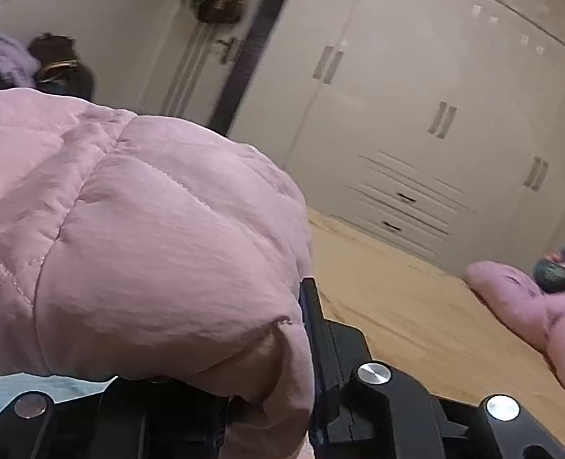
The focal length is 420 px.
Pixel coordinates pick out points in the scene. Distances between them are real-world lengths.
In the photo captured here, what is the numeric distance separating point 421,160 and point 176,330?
104.05 inches

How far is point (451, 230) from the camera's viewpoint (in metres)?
2.622

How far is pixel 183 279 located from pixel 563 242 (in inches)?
123.86

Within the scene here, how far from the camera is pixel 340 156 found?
8.364ft

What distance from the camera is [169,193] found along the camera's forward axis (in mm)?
83

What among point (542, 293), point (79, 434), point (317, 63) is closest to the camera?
point (79, 434)

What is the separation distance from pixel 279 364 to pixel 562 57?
312.4 centimetres

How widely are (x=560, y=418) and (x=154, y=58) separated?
3278 mm

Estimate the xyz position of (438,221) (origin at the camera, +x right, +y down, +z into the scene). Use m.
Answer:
(1.016, -0.041, 2.614)

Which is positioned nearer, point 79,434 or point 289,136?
point 79,434

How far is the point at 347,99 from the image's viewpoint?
245.0 centimetres

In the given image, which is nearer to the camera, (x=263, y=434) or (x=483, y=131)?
(x=263, y=434)

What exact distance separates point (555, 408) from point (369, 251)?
866 millimetres

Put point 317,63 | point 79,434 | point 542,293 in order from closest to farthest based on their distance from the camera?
point 79,434, point 542,293, point 317,63

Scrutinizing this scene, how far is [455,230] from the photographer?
262.3 centimetres

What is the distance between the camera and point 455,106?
2.405 m

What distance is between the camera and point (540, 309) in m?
1.278

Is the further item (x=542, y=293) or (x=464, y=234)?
(x=464, y=234)

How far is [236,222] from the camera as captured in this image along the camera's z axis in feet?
0.278

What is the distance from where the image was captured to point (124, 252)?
71 millimetres

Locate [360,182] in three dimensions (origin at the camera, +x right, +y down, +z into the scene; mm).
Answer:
(488, -289, 2582)

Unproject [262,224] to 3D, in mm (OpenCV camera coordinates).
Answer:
(-4, -1, 88)

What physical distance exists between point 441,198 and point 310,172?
865 mm
